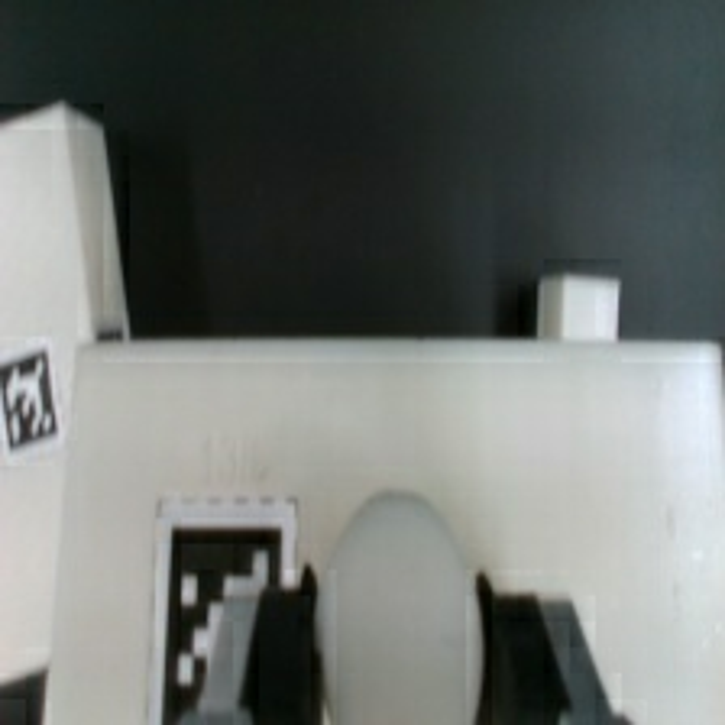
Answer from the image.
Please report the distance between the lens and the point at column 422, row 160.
8.7 in

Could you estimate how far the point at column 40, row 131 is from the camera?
7.7 in

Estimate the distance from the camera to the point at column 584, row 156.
8.6 in

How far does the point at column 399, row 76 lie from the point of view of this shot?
8.7 in

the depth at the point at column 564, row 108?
8.6 in

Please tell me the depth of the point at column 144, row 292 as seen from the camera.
8.9 in

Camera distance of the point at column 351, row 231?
8.8 in

